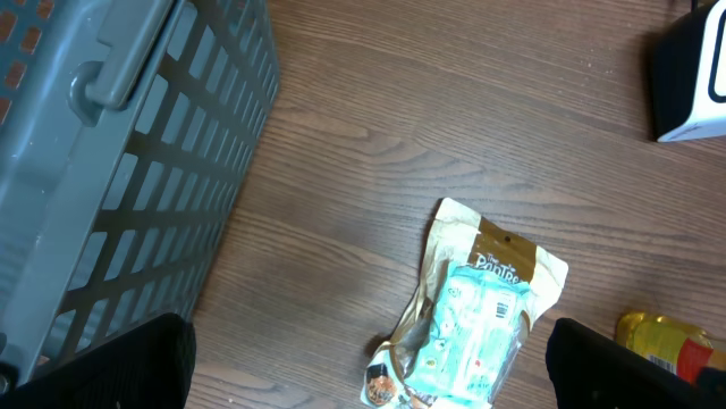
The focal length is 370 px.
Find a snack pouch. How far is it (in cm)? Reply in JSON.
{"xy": [492, 277], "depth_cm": 34.9}
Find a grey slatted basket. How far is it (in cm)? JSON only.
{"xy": [187, 131], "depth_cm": 21.3}
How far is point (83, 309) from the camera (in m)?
0.173
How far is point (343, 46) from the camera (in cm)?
40.5
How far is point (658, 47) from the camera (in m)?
0.386
